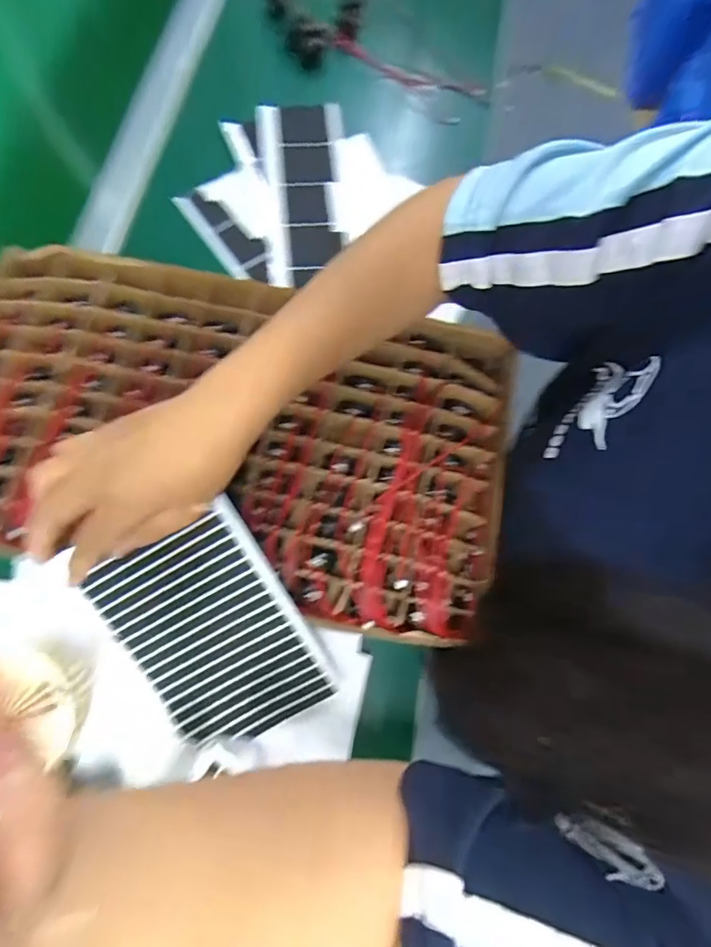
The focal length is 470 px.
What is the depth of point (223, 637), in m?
0.315
